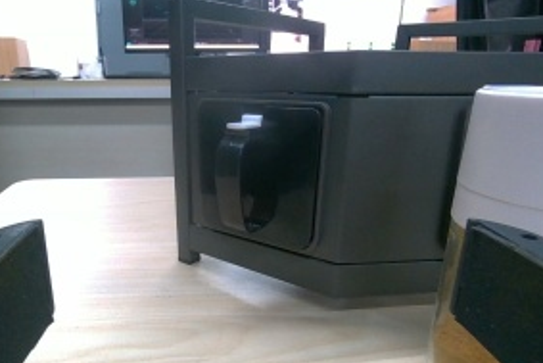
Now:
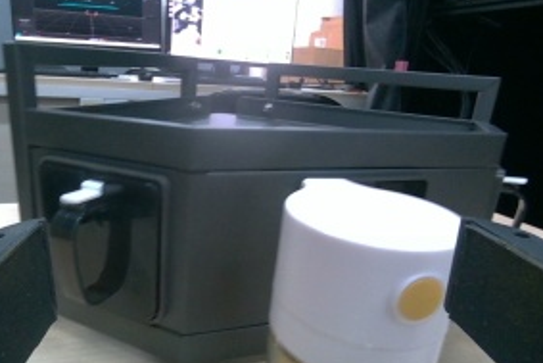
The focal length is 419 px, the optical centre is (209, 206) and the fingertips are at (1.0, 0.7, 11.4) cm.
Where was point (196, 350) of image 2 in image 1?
[348, 281]
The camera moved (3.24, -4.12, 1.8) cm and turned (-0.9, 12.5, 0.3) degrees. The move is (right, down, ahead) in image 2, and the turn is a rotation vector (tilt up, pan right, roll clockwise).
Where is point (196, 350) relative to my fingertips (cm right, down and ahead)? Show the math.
Same point in image 1: (348, 281)
Lens distortion: small
Corrected for the turn = (348, 281) rotated by (0.9, -12.5, -0.3) degrees = (252, 270)
Parallax in y = 270 − 350 = -80 px
Pixels from centre = 270 − 206 = 64 px
Depth = (focal length × move down − pixels from centre × move ahead) ÷ parallax = (419 × (-4.12) − 64 × 1.8) ÷ (-80) = (-1726.28 − 115.2) ÷ (-80) = -1841.48 ÷ (-80) = 23.0 cm
Right of the camera = (x − centre x) × depth ÷ focal length = (196 − 209) × 23.0 ÷ 419 = -0.7 cm
Down from the camera = (y − centre y) × depth ÷ focal length = (350 − 206) × 23.0 ÷ 419 = 7.9 cm
From the fingertips = (right, down, depth) − fingertips = (-0.7, 7.9, 23.0) − (1.0, 0.7, 11.4) = (-1.7, 7.2, 11.6) cm
If I closed now, would that point be between the fingertips? no
